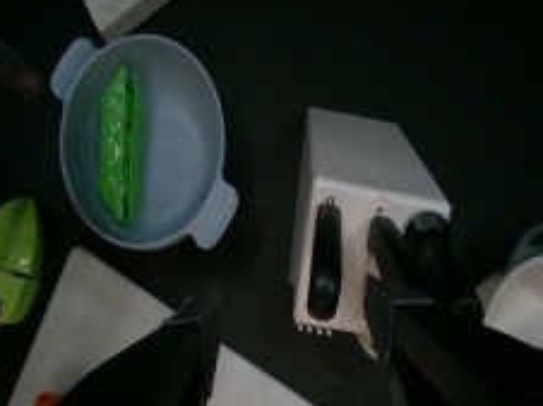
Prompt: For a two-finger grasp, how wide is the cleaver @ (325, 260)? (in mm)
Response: It's about 11 mm across.

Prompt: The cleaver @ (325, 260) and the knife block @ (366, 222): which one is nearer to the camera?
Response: The cleaver sits closer.

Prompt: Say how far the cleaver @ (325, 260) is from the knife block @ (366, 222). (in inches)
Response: Roughly 2.0 in in a straight line.

